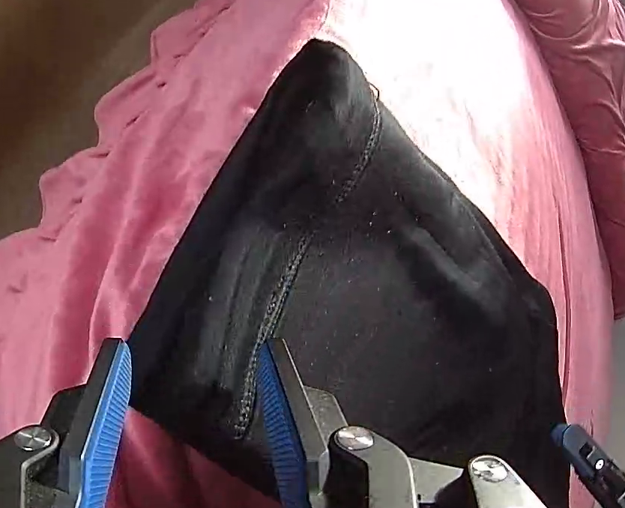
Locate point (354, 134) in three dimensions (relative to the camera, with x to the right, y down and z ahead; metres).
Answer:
(0.020, -0.053, 0.206)

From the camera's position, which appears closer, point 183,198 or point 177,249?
point 177,249

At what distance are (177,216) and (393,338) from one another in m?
0.12

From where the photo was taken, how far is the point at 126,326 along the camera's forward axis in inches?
6.41

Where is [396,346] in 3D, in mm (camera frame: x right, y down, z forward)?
(41, 44, 216)

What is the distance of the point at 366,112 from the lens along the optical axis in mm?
216

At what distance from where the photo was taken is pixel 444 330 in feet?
0.81

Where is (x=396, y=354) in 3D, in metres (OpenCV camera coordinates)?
(0.041, 0.047, 0.215)

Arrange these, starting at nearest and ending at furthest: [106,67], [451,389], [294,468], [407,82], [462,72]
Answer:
[294,468]
[451,389]
[407,82]
[462,72]
[106,67]

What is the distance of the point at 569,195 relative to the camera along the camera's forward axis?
0.82 meters

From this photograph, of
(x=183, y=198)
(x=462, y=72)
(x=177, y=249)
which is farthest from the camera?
(x=462, y=72)

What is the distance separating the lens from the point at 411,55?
350mm

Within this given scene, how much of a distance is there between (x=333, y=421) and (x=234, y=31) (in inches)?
14.26

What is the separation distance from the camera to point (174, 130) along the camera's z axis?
26.4 centimetres

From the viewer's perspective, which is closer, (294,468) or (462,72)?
(294,468)

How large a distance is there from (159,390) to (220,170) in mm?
100

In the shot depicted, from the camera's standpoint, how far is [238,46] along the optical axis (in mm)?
321

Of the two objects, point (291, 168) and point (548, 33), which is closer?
point (291, 168)

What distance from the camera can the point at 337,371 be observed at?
0.18m

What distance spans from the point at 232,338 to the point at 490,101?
444 mm

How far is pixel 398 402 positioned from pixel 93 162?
284 millimetres

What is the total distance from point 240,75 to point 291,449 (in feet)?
0.81

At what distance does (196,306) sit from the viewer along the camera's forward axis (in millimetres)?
151
